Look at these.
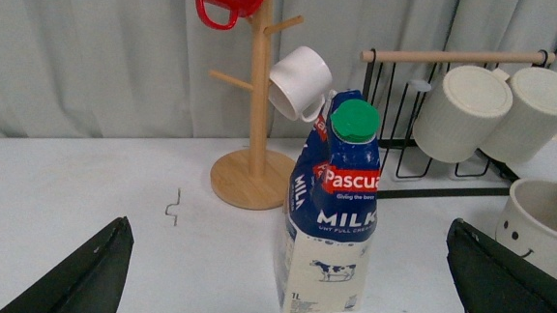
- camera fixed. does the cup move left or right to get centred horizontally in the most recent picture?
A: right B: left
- B
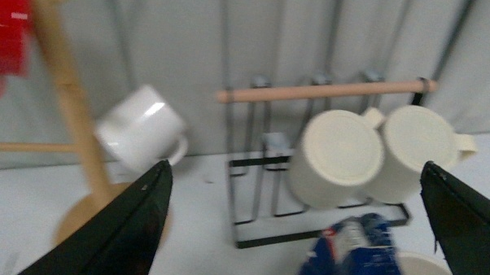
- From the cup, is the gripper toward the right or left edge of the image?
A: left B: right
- B
